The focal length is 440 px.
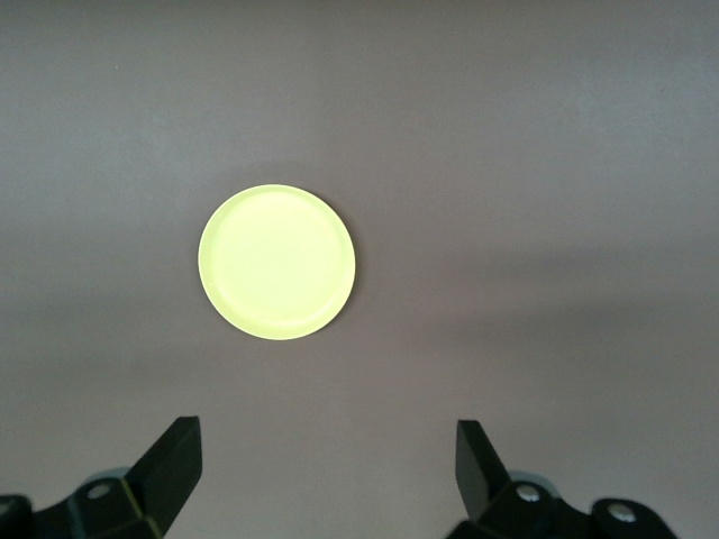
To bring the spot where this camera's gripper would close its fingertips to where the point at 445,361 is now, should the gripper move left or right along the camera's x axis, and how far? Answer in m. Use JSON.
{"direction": "right", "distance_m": 0.115}

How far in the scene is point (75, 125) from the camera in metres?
0.517

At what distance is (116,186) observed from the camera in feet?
1.730

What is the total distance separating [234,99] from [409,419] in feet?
1.465

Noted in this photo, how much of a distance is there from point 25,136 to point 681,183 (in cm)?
78.4

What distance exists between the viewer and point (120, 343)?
1.836 feet

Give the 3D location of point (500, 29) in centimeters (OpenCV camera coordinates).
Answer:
(15.5, -27.2, 48.5)

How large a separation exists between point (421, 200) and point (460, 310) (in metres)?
0.142

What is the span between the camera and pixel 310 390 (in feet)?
1.830

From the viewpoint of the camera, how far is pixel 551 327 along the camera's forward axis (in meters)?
0.532

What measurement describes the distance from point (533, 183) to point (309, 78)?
0.945ft

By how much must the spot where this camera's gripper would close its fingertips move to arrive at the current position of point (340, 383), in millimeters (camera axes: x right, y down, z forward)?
(-16, 83, 391)

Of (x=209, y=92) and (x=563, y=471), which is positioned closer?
(x=209, y=92)

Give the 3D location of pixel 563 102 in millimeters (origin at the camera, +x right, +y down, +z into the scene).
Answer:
(230, -193, 494)

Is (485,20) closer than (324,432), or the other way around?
(485,20)

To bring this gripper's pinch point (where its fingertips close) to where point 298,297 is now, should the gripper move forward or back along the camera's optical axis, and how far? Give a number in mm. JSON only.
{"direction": "forward", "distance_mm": 371}

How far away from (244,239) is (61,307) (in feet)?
0.856

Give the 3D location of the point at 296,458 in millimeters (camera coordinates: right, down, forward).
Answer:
(-88, 248, 572)

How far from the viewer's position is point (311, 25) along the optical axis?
0.492 metres

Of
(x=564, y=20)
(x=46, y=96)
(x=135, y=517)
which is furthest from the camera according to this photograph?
(x=46, y=96)

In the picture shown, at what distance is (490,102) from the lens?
0.497m

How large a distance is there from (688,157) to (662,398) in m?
0.292

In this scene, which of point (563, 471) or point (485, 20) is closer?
point (485, 20)

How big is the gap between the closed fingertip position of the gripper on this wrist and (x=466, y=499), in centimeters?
5.3

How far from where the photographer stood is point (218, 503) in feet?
1.927

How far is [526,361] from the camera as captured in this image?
53.9 centimetres

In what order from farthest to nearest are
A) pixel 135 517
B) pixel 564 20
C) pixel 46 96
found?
pixel 46 96 → pixel 564 20 → pixel 135 517
